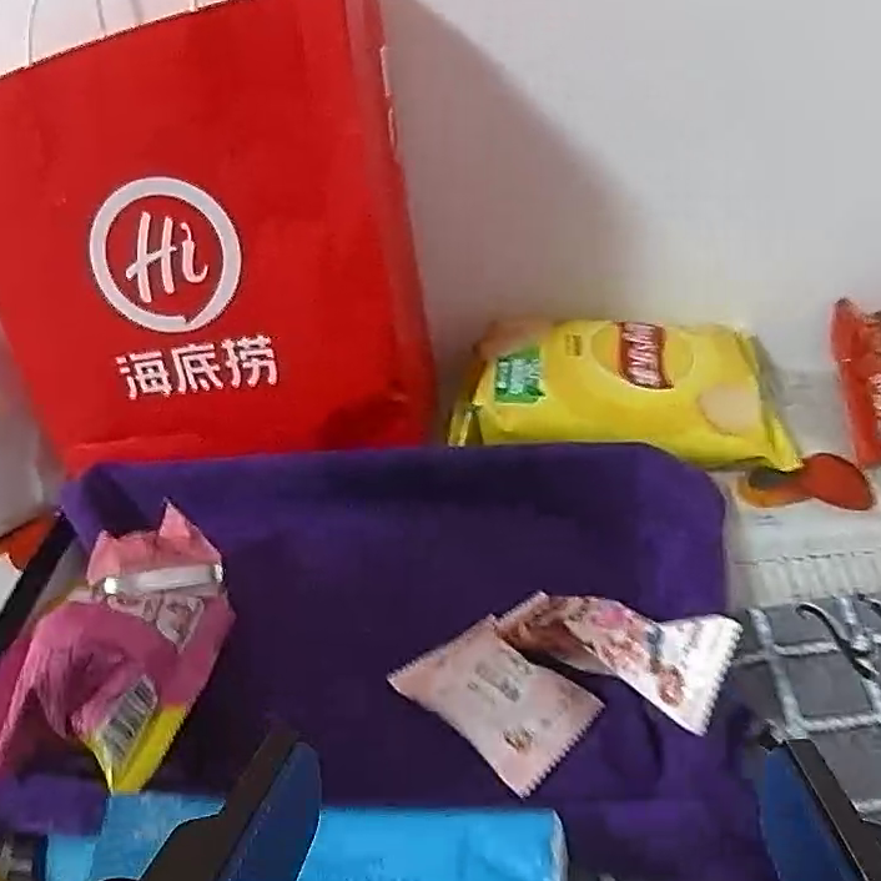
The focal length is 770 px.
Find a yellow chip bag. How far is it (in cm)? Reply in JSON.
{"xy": [681, 389], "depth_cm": 42.1}
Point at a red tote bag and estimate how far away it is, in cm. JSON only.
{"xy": [182, 199], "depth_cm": 30.5}
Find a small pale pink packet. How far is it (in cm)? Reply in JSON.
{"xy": [522, 716], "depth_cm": 29.3}
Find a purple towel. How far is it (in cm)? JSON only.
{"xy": [362, 559], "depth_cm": 37.9}
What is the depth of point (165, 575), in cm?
31.8
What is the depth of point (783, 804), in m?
0.099
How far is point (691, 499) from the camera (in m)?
0.368
